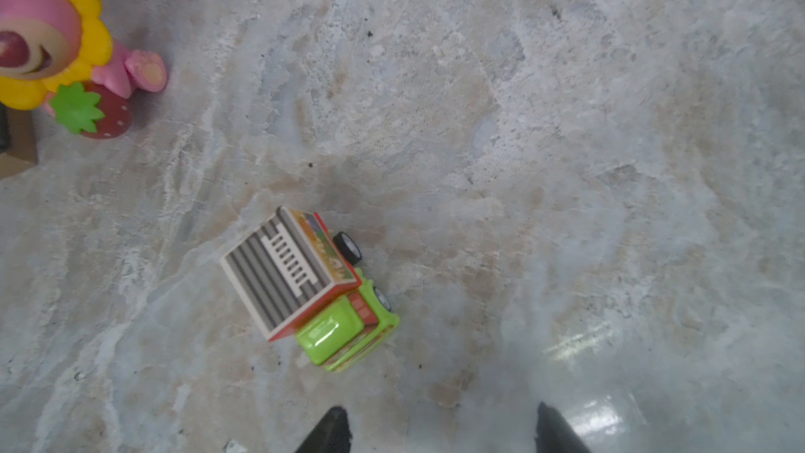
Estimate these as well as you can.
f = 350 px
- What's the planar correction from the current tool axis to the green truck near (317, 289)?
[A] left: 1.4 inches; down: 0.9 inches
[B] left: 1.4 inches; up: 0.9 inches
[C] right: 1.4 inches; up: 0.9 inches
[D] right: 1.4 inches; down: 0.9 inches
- [B] left: 1.4 inches; up: 0.9 inches
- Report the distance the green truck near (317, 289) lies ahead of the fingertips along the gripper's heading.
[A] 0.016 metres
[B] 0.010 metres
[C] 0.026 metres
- [C] 0.026 metres
